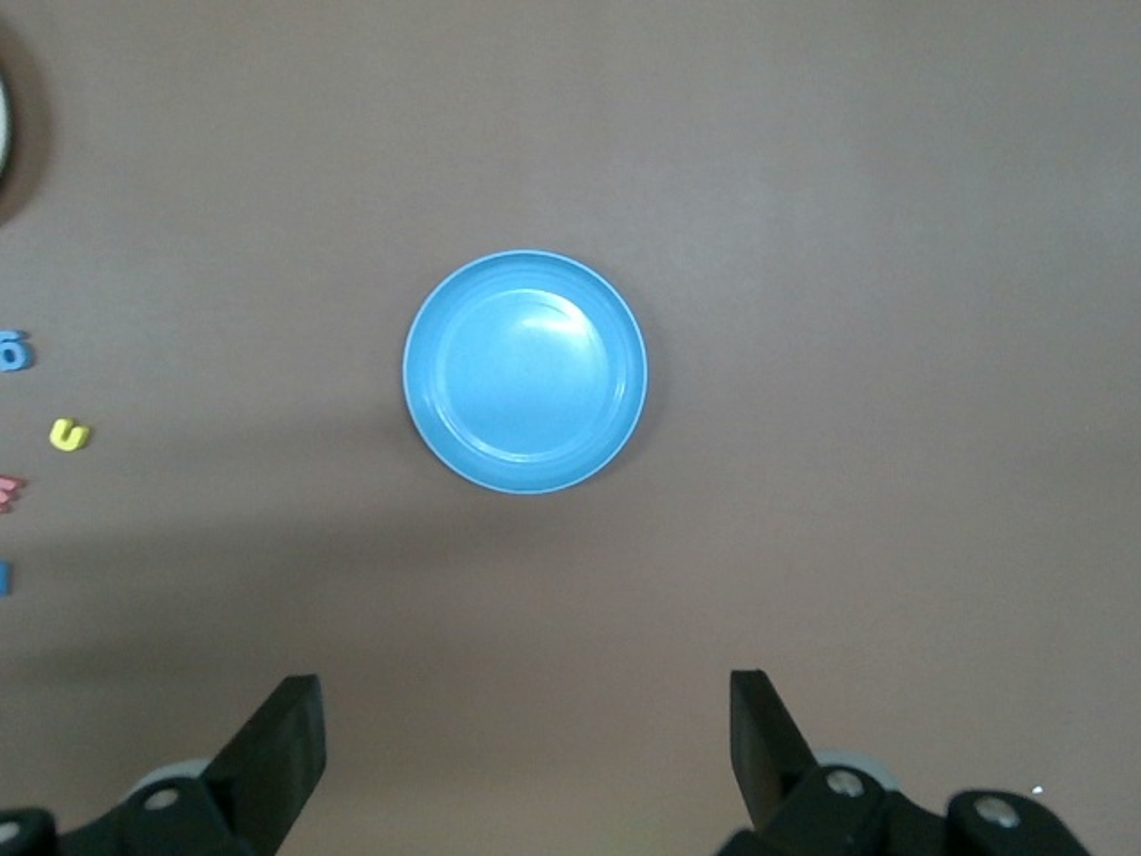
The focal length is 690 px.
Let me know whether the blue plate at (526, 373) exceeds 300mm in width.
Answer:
Nope.
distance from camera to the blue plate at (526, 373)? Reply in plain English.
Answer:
From where the picture was taken, the blue plate at (526, 373) is about 577mm away.
